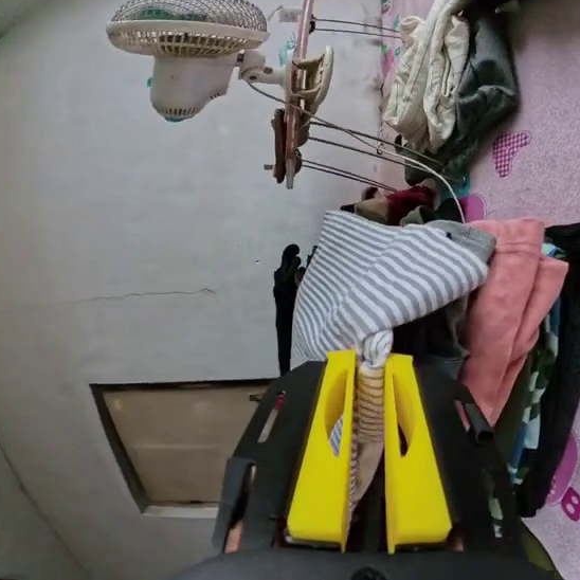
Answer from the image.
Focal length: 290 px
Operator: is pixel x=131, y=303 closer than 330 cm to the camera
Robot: Yes.
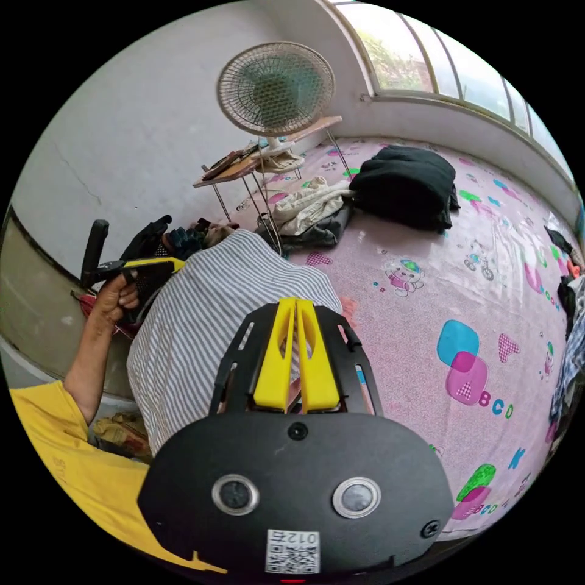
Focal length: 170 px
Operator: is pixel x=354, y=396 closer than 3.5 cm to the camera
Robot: No.
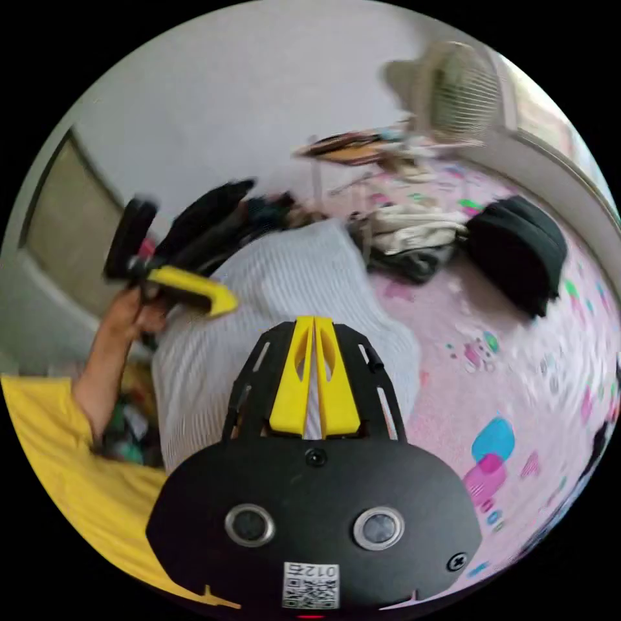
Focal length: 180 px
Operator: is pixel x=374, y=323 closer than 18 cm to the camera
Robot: No.
